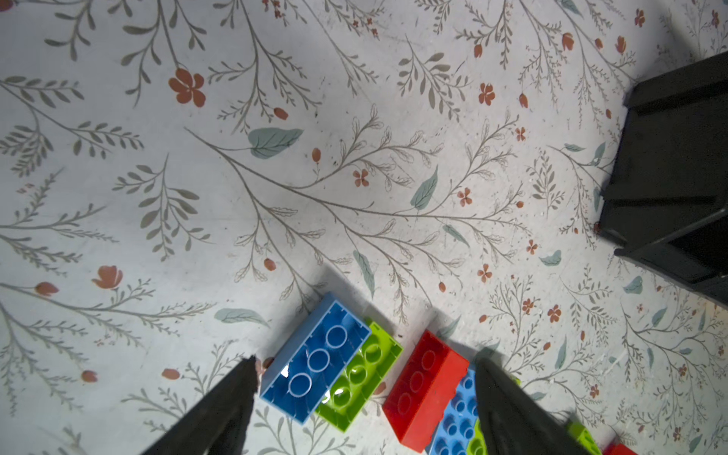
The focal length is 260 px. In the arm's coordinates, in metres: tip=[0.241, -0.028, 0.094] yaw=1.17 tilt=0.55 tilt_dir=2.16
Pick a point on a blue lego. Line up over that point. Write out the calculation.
Blue lego: pixel (317, 353)
Going straight down, the gripper lands at: (330, 314)
Offset right in the image ~ -0.008 m
Offset up in the image ~ -0.022 m
Image right, in the arm's axes = (cos(yaw), sin(yaw)) = (cos(1.17), sin(1.17)) = (0.390, 0.921)
Image up, in the arm's axes = (-sin(yaw), cos(yaw)) = (-0.921, 0.390)
Move = offset right * image right + offset up * image up = -0.008 * (0.390, 0.921) + (-0.022) * (-0.921, 0.390) = (0.017, -0.016) m
Target = tip + move = (0.241, -0.028) + (0.017, -0.016) = (0.258, -0.044) m
Length of the move = sqrt(0.017**2 + (-0.016)**2) = 0.023 m
Lined up to begin with (within 0.02 m)? 0.023 >= 0.02, so no
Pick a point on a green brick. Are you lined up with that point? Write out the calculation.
Green brick: pixel (357, 383)
Going straight down, the gripper lands at: (330, 314)
Offset right in the image ~ 0.020 m
Offset up in the image ~ -0.047 m
Image right, in the arm's axes = (cos(yaw), sin(yaw)) = (cos(1.17), sin(1.17)) = (0.390, 0.921)
Image up, in the arm's axes = (-sin(yaw), cos(yaw)) = (-0.921, 0.390)
Move = offset right * image right + offset up * image up = 0.020 * (0.390, 0.921) + (-0.047) * (-0.921, 0.390) = (0.051, 0.000) m
Target = tip + move = (0.241, -0.028) + (0.051, 0.000) = (0.292, -0.028) m
Length of the move = sqrt(0.051**2 + 0.000**2) = 0.051 m
Lined up (within 0.02 m)? 0.051 >= 0.02, so no
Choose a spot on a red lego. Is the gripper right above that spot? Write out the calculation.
Red lego: pixel (423, 391)
Going straight down, the gripper lands at: (330, 314)
Offset right in the image ~ 0.060 m
Offset up in the image ~ -0.052 m
Image right, in the arm's axes = (cos(yaw), sin(yaw)) = (cos(1.17), sin(1.17)) = (0.390, 0.921)
Image up, in the arm's axes = (-sin(yaw), cos(yaw)) = (-0.921, 0.390)
Move = offset right * image right + offset up * image up = 0.060 * (0.390, 0.921) + (-0.052) * (-0.921, 0.390) = (0.071, 0.035) m
Target = tip + move = (0.241, -0.028) + (0.071, 0.035) = (0.312, 0.007) m
Length of the move = sqrt(0.071**2 + 0.035**2) = 0.079 m
Lined up (within 0.02 m)? 0.079 >= 0.02, so no
